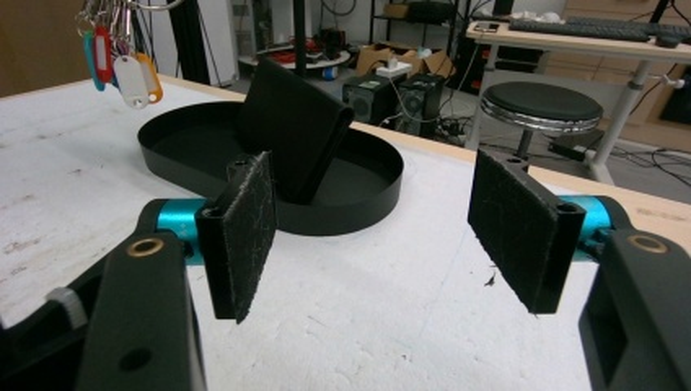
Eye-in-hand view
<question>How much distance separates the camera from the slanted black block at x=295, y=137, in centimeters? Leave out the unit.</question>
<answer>33</answer>
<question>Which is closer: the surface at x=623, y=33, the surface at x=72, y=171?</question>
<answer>surface at x=72, y=171</answer>
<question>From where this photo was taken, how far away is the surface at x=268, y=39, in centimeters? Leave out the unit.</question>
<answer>288</answer>
